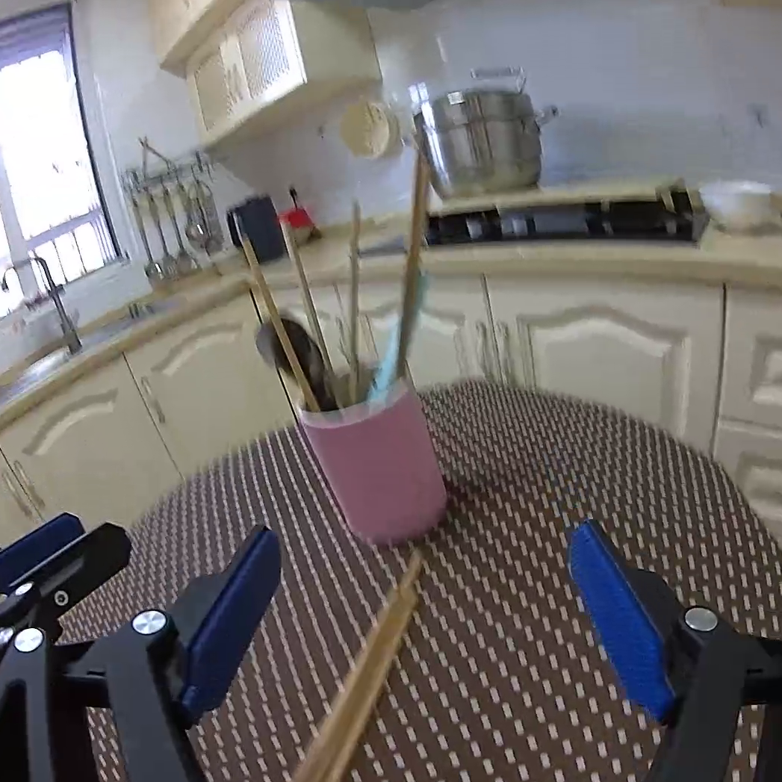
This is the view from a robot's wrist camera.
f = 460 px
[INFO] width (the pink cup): 7.7 cm
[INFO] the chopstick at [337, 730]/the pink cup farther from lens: the pink cup
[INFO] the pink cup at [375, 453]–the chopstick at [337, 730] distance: 16.9 cm
